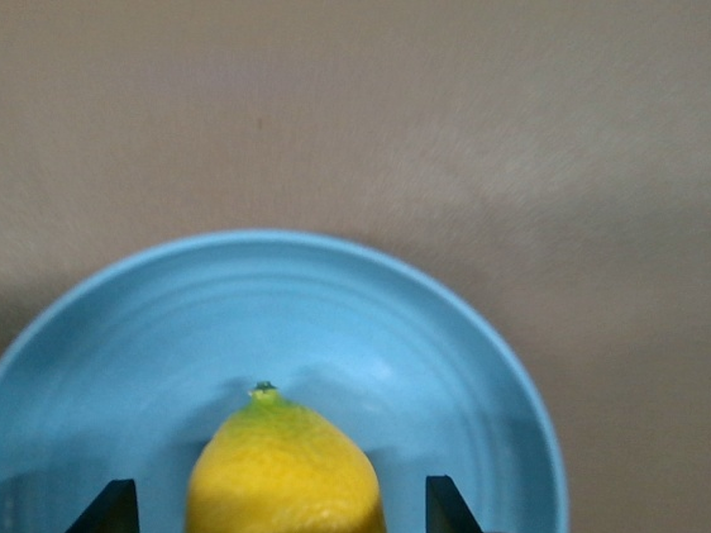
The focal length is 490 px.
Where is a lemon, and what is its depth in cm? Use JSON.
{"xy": [289, 508], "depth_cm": 12.8}
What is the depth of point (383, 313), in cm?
16.5
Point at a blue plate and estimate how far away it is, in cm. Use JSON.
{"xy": [251, 318], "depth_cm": 16.6}
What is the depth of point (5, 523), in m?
0.157
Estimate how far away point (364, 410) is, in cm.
17.2
